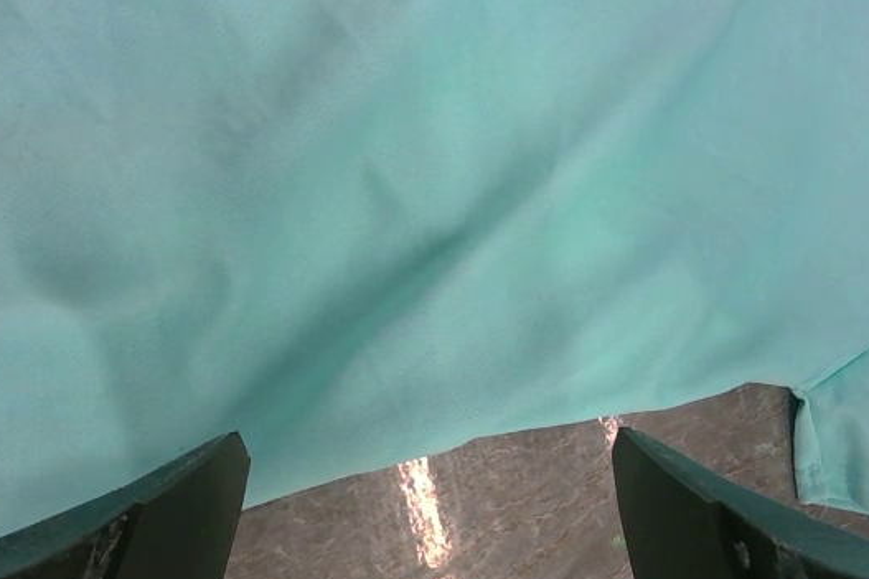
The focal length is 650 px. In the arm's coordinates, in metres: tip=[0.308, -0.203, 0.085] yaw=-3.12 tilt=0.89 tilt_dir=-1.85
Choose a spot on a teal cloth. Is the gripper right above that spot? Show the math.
Teal cloth: at (353, 218)
Spot straight below the gripper: (355, 415)
Gap right in the picture ≈ -0.001 m
Gap up in the picture ≈ 0.065 m
Picture right, in the arm's axes = (cos(yaw), sin(yaw)) = (cos(-3.12), sin(-3.12)) = (-1.000, -0.022)
Picture up, in the arm's axes = (-sin(yaw), cos(yaw)) = (0.022, -1.000)
Move = gap right × picture right + gap up × picture up = -0.001 × (-1.000, -0.022) + 0.065 × (0.022, -1.000) = (0.002, -0.065) m
Target = tip + move = (0.308, -0.203) + (0.002, -0.065) = (0.310, -0.268) m
Length of the move = √(0.002² + (-0.065)²) = 0.065 m
Lined up (within 0.02 m)? 0.065 ≥ 0.02, so no
